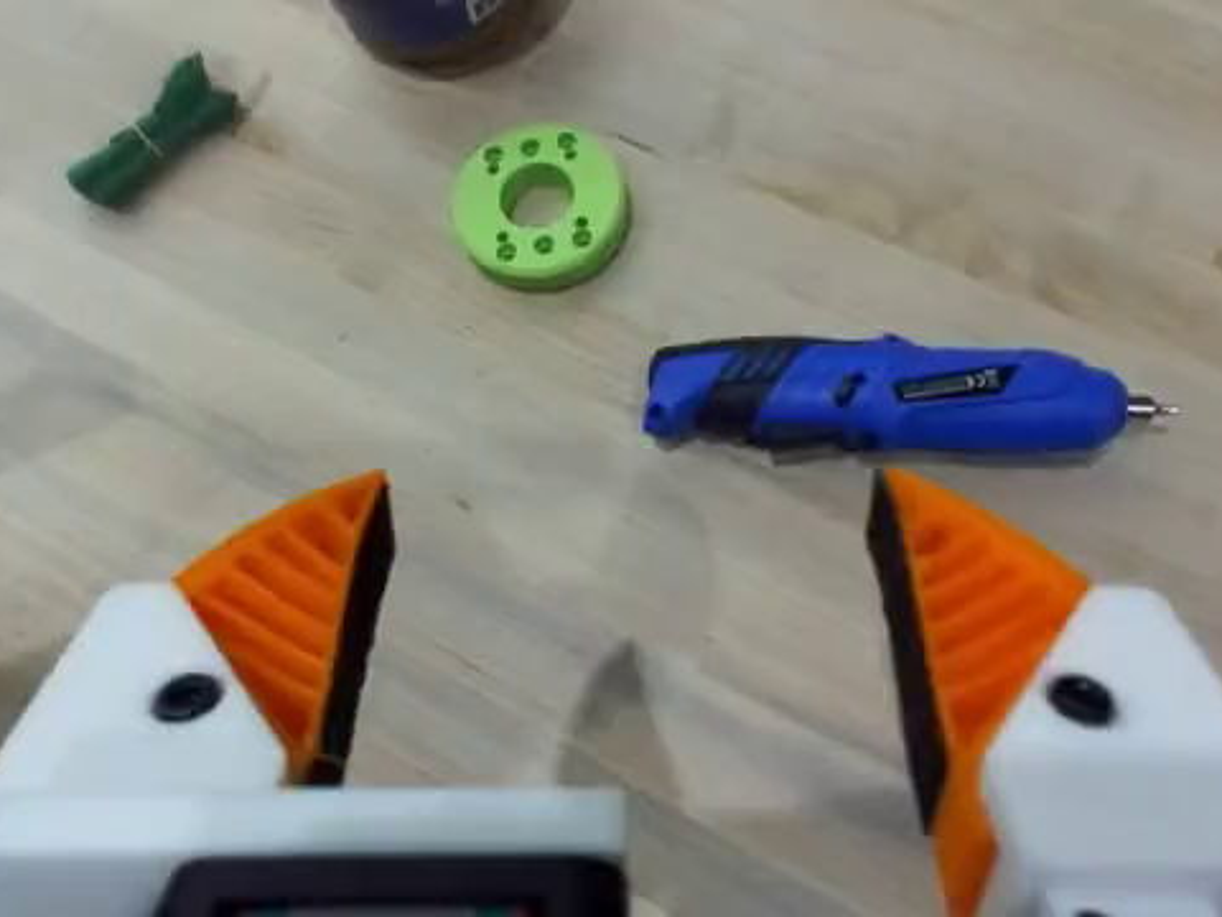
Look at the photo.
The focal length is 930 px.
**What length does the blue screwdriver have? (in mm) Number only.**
224

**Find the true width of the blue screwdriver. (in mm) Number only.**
45

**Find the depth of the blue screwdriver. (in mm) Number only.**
406

